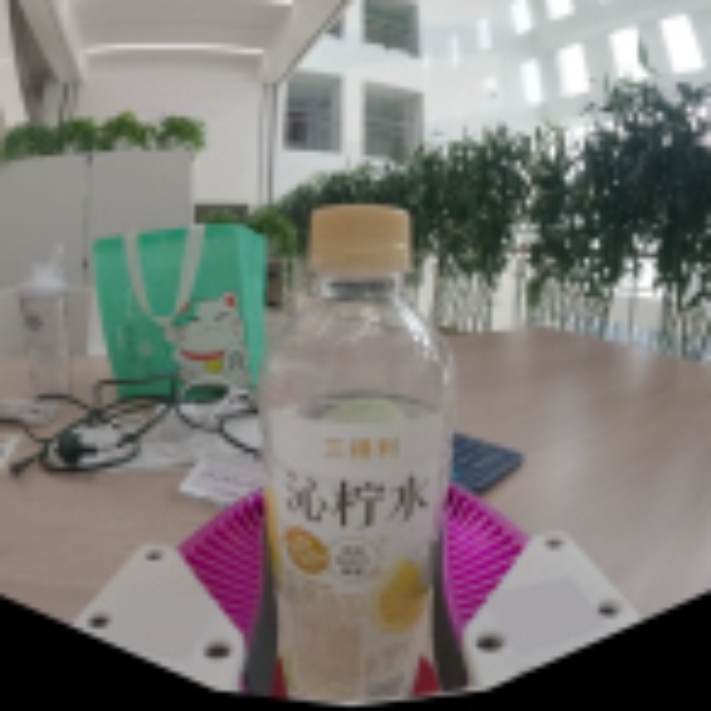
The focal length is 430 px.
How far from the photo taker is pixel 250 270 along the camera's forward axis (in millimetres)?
632

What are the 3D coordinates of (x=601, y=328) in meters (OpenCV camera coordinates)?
(1.407, -0.127, 2.147)

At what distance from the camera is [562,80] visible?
584.7 cm

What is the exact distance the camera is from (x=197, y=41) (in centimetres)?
660.6

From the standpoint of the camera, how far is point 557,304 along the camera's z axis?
240.3 cm

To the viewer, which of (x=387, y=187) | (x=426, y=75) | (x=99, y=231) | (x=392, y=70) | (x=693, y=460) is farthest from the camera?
(x=392, y=70)

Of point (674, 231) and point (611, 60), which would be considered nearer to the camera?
point (674, 231)

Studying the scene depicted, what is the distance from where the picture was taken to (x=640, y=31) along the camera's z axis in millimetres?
3988

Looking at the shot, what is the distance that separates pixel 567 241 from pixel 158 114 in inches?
339.38

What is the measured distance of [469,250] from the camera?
2857 mm

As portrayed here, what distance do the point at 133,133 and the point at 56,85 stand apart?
24.244 ft

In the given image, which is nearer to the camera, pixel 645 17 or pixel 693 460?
pixel 693 460

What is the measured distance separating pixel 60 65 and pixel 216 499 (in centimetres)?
945.6

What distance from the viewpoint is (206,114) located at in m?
7.727

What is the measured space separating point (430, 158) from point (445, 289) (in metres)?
1.035

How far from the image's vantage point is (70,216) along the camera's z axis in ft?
7.524

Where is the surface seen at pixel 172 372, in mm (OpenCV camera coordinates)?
(-264, 28, 578)

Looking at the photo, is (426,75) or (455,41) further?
(426,75)

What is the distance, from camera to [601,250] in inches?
79.64

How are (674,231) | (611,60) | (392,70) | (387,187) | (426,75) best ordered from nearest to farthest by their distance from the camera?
(674,231) < (387,187) < (611,60) < (426,75) < (392,70)

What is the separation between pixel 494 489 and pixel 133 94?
9.904 m

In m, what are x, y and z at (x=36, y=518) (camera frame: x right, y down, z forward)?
(-0.270, 0.148, 0.264)

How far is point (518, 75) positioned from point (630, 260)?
7073 millimetres
